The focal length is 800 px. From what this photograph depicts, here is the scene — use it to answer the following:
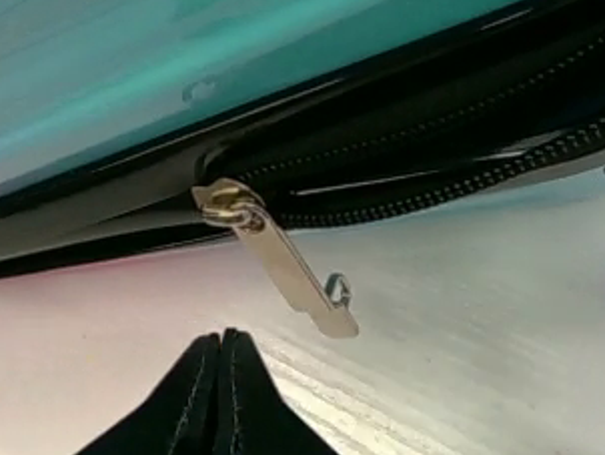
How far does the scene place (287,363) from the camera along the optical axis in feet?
0.900

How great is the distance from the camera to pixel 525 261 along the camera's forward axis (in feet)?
0.790

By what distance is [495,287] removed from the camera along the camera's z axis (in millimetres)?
244

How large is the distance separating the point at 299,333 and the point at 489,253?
7.2 cm

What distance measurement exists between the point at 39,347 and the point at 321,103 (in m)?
0.243

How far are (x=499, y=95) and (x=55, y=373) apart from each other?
25.1cm

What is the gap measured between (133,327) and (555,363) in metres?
0.161

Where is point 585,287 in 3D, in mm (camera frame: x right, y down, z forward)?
(82, 18, 232)

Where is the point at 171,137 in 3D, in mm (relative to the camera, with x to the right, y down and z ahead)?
(-24, -16, 137)

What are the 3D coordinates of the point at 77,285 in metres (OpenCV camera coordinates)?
(-0.096, 0.025, 0.325)

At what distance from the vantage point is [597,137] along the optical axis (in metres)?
0.133

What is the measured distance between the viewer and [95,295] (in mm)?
319

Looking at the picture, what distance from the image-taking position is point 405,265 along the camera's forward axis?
0.258m

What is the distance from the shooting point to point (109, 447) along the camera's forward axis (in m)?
0.088

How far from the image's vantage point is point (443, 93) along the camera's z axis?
13.2 cm

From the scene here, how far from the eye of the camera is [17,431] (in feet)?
1.083
